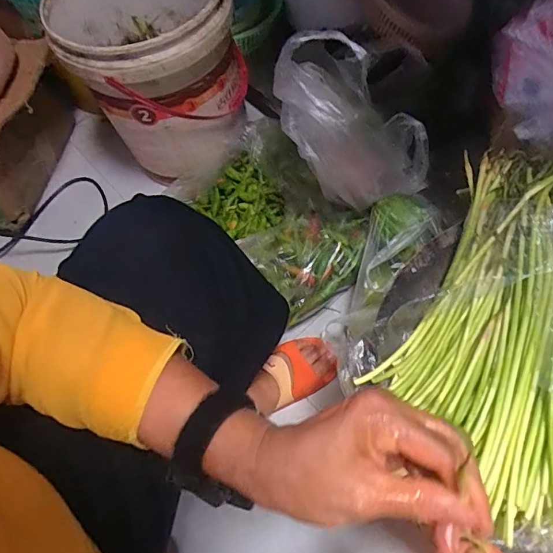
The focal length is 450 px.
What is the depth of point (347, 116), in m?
0.630
